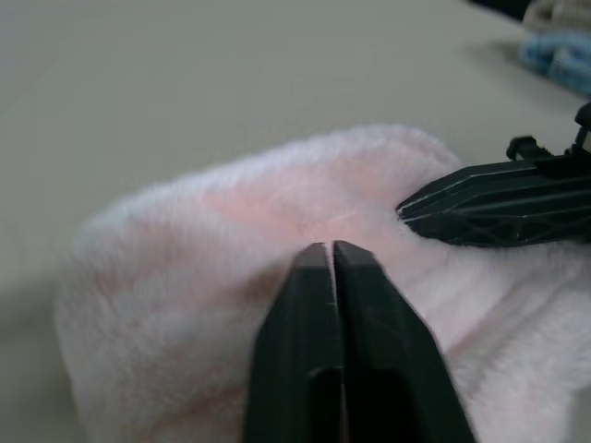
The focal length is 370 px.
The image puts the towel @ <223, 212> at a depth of 10.7 centimeters.
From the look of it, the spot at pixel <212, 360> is 8.2 centimeters from the camera.
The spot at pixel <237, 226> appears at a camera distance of 10.7 centimeters.
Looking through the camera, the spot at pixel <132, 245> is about 9.6 centimeters away.
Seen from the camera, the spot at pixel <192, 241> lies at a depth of 9.9 centimeters.
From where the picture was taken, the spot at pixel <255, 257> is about 10.1 centimeters away.
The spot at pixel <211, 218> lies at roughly 10.4 centimeters from the camera.
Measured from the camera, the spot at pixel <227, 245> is 10.1 centimeters away.
